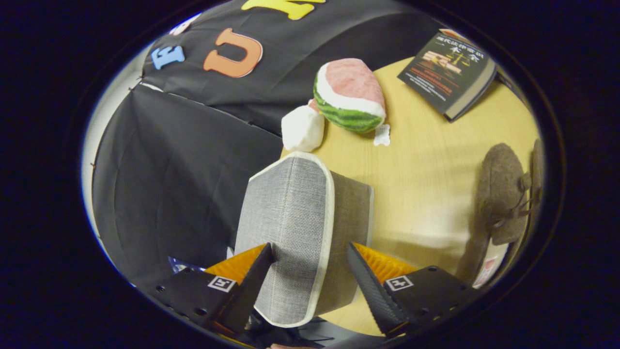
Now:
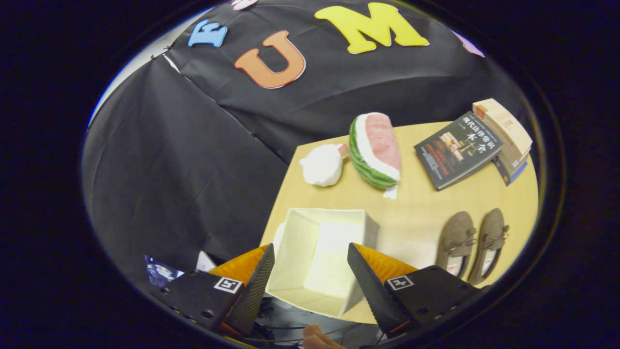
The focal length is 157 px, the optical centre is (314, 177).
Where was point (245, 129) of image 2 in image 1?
[241, 120]
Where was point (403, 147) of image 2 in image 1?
[388, 82]
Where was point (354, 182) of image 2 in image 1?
[339, 137]
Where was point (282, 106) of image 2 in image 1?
[262, 87]
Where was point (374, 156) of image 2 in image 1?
[335, 93]
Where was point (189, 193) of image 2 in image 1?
[202, 191]
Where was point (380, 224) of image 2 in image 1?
[375, 185]
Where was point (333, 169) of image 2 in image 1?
[306, 128]
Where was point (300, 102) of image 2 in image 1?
[275, 77]
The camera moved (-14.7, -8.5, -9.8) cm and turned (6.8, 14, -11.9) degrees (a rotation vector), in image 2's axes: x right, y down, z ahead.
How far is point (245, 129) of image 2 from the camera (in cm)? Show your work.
Match in image 1: (241, 120)
Lens distortion: too large to triangulate
Depth ≈ 90.2 cm
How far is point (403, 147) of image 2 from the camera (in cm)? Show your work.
Match in image 1: (388, 82)
Lens distortion: too large to triangulate
Depth ≈ 48.6 cm
